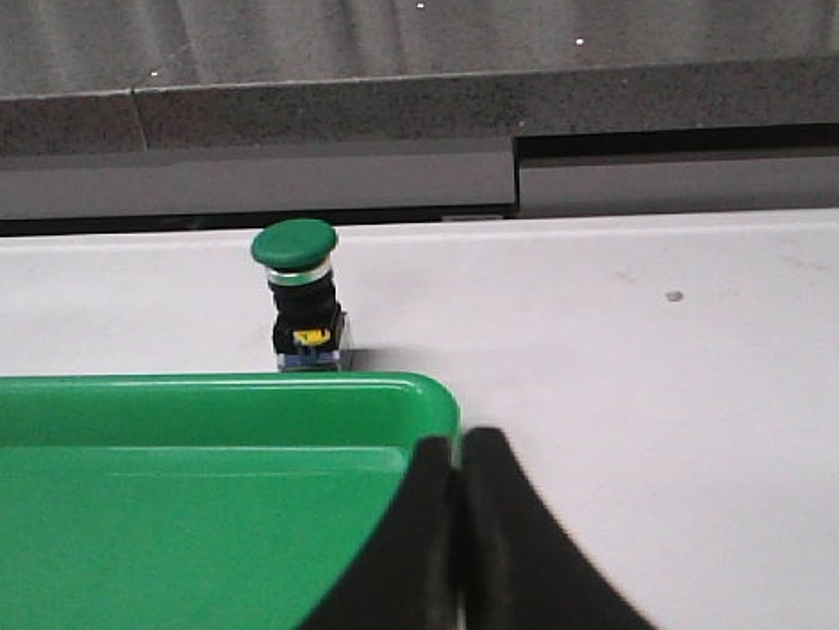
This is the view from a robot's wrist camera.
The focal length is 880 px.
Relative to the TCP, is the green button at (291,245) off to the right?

No.

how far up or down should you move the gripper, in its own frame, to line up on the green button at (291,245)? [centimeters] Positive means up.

-5.9

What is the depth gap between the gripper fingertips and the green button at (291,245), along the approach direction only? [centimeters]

26.5

